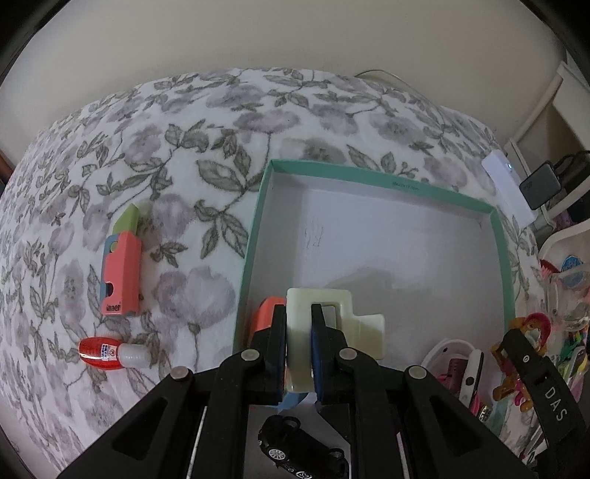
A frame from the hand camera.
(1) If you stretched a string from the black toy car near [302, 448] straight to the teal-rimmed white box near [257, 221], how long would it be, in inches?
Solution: 5.9 inches
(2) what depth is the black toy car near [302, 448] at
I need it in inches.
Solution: 3.6 inches
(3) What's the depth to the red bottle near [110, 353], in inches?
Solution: 4.4 inches
